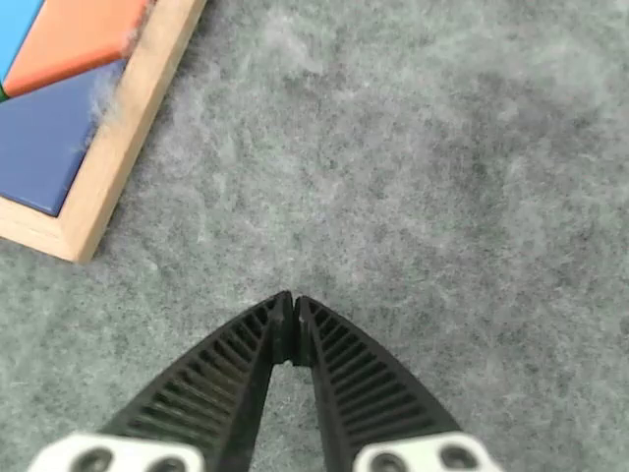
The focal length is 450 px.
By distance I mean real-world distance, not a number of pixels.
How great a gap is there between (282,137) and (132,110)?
0.145 ft

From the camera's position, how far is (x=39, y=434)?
12.9cm

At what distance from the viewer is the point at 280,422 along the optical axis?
13.2 centimetres

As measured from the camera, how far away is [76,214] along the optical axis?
0.418ft

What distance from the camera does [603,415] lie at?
0.450 feet

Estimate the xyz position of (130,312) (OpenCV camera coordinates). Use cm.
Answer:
(-5.3, 2.4, 13.2)

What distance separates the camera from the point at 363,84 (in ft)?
0.459

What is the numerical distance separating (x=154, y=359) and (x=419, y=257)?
85 millimetres

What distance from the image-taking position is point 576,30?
14.5 cm

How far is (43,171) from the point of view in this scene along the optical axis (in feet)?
0.416

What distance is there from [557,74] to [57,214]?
0.521ft

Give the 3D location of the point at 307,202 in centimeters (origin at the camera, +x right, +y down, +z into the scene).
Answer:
(-0.1, -0.9, 13.7)

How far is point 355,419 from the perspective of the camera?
8.5 cm

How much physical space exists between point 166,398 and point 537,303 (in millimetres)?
111

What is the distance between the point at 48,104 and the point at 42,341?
2.69 inches

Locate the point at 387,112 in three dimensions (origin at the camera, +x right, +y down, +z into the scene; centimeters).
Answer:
(2.4, -3.7, 14.0)

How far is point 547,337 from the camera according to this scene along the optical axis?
138 mm

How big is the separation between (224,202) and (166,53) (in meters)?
0.046
